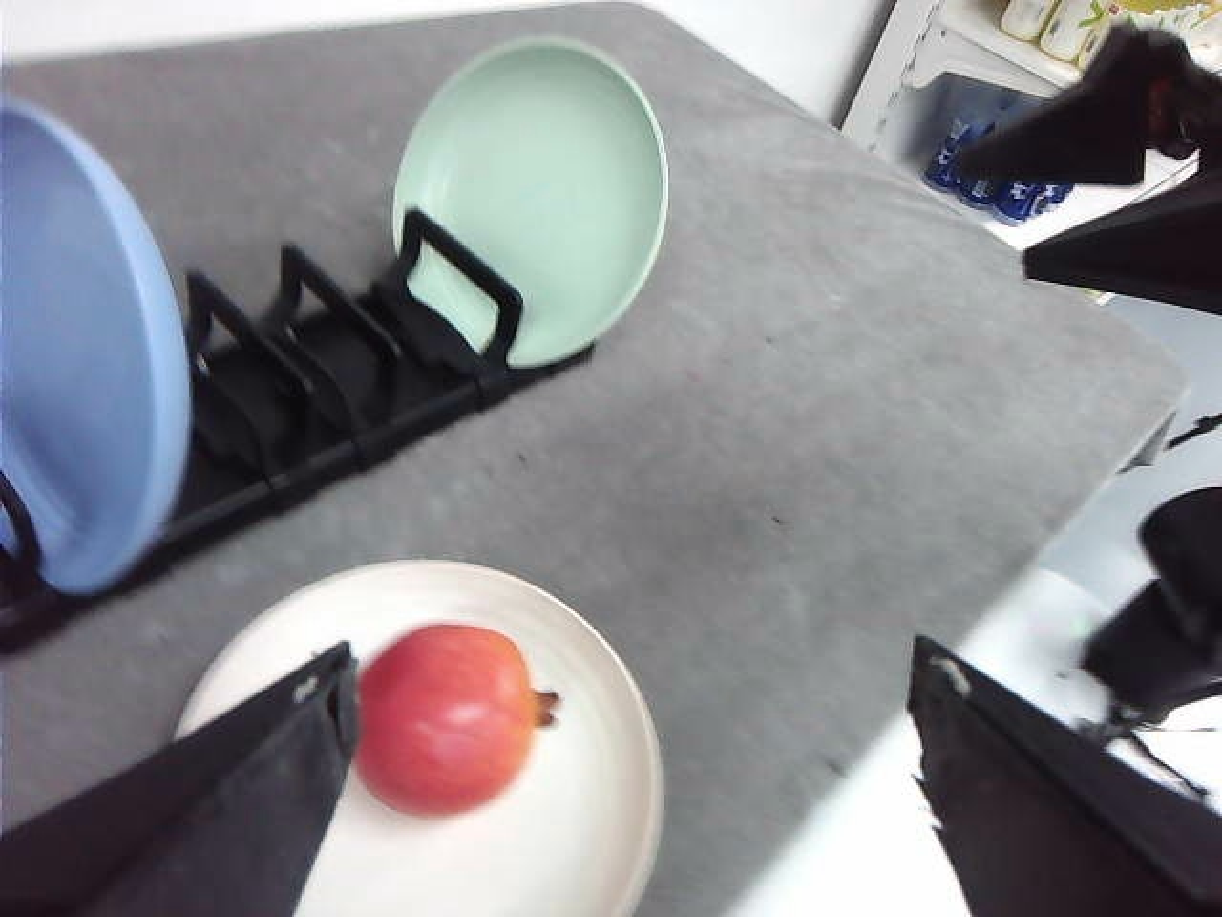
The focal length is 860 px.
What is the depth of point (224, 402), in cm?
48.6
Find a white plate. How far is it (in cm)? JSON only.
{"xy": [562, 845], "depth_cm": 38.8}
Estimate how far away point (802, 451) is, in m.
0.611
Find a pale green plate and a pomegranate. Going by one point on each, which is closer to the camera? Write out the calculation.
Pale green plate: at (531, 157), depth ≈ 58.2 cm
Pomegranate: at (451, 707), depth ≈ 36.0 cm
Depths: 36.0 < 58.2
Closer to the camera: pomegranate
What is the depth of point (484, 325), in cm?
56.9
